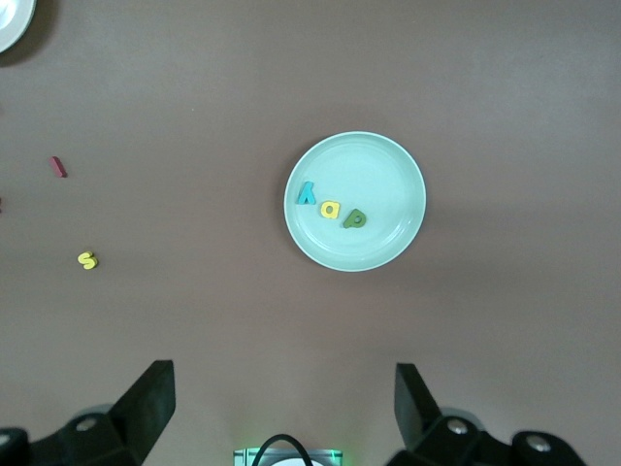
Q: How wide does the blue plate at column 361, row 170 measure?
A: about 19.7 centimetres
